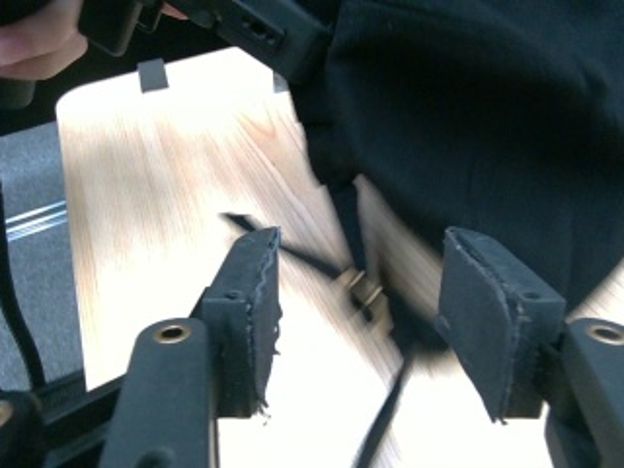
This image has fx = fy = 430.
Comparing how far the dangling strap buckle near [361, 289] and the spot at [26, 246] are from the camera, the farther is the spot at [26, 246].
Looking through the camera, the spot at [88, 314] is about 7.6 inches away.
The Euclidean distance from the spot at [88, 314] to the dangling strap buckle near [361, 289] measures 4.8 inches.
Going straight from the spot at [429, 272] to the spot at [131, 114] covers 9.3 inches.
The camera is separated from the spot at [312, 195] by 9.2 inches.
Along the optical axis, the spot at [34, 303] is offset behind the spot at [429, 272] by 31.9 inches.
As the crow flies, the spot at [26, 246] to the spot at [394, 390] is 49.2 inches.
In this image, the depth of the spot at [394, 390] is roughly 6.2 inches.
